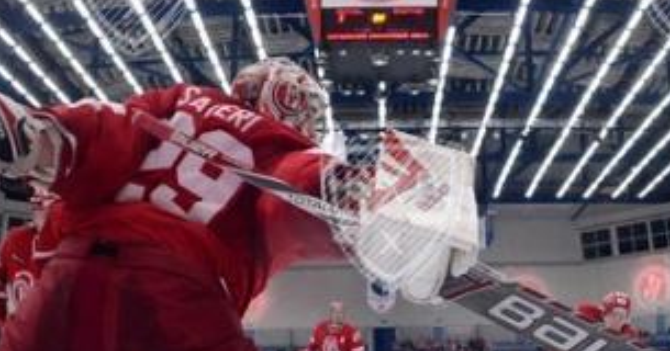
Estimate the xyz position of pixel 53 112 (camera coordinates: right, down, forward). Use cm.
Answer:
(-56, -12, 225)

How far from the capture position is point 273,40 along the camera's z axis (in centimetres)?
1932

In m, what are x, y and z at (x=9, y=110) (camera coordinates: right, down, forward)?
(-0.60, -0.12, 2.12)

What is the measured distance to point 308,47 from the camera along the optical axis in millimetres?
18353

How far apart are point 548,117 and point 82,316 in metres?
20.0

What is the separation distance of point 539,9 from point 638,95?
6.08m

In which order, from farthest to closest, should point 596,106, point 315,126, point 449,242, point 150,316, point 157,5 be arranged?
1. point 596,106
2. point 157,5
3. point 315,126
4. point 150,316
5. point 449,242

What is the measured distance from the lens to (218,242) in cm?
234

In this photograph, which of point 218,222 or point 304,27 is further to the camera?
point 304,27

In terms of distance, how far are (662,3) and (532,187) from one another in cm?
1312

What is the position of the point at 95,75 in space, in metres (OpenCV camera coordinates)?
(-3.83, -1.59, 18.17)

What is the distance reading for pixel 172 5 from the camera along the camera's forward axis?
15.8 meters

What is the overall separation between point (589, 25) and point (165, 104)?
16510 millimetres

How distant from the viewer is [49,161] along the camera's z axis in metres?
2.24

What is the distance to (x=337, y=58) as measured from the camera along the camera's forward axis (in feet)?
41.4

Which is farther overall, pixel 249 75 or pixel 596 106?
pixel 596 106

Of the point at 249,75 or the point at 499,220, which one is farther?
the point at 499,220

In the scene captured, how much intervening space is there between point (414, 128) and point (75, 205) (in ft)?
61.1

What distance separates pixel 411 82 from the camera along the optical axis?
527 inches

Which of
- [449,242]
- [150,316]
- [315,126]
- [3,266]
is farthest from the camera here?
[3,266]

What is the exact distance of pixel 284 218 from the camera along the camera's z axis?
2.38 m

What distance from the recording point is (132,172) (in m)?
2.37

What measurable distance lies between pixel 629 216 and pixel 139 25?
764 inches
